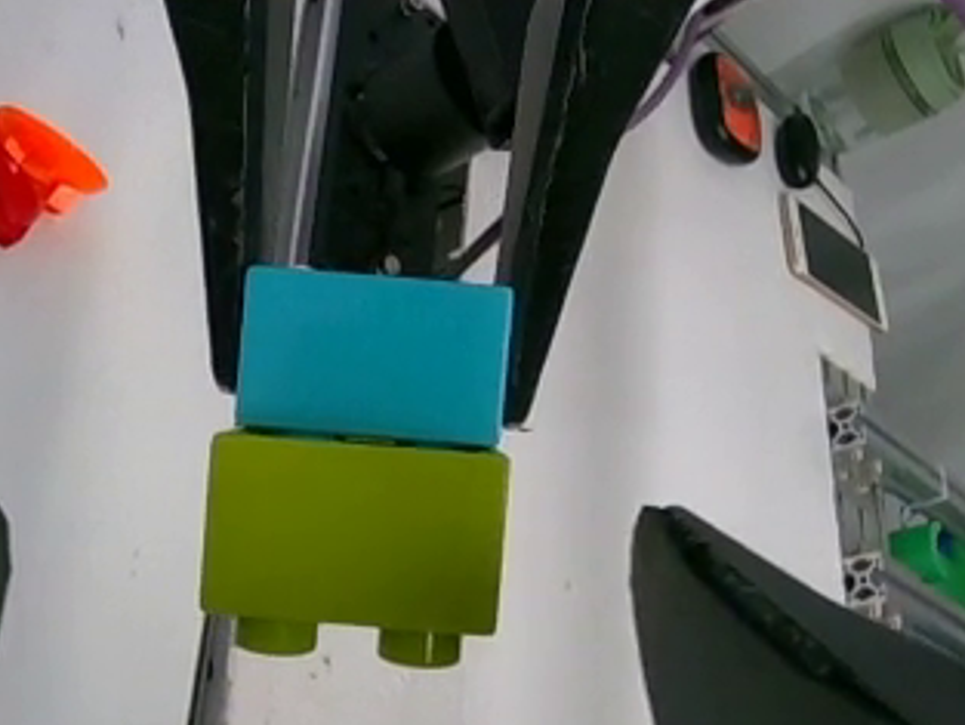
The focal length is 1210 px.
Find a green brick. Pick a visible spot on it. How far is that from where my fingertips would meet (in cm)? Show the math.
Where the fingertips would meet: at (314, 524), depth ≈ 14.9 cm
Green brick: at (328, 529), depth ≈ 13.7 cm
Ahead = object depth − fingertip depth = 13.7 − 14.9 = -1.2 cm
Right of the fingertips ≈ 0.2 cm
Down from the fingertips ≈ -0.1 cm
Straight-line distance = √(ahead² + right² + down²) = √((-1.2)² + 0.2² + (-0.1)²) = 1.2 cm
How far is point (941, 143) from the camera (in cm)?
117.4
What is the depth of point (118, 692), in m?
0.421
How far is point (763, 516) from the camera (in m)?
0.794
